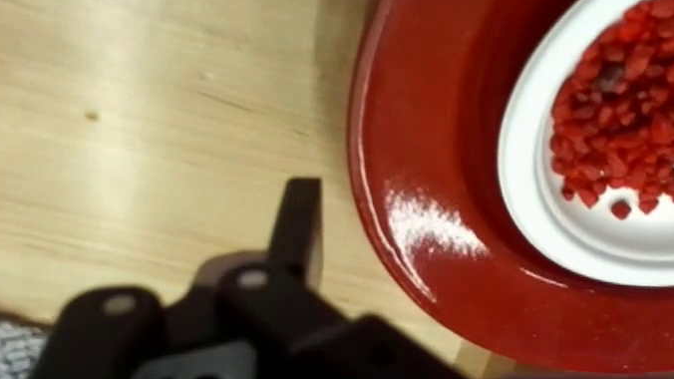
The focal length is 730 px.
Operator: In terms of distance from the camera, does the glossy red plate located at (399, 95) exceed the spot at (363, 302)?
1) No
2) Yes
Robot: 1) No
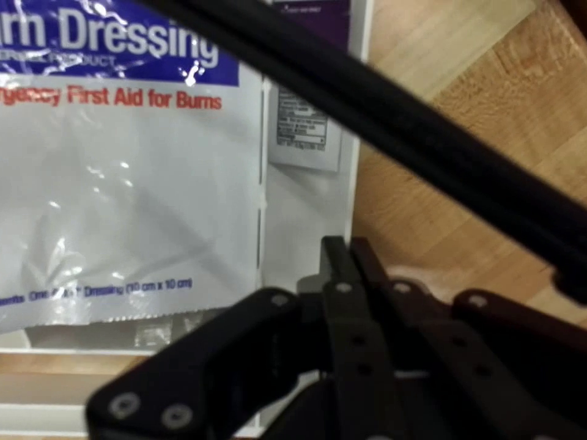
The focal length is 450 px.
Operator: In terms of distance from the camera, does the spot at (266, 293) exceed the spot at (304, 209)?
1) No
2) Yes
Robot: 1) No
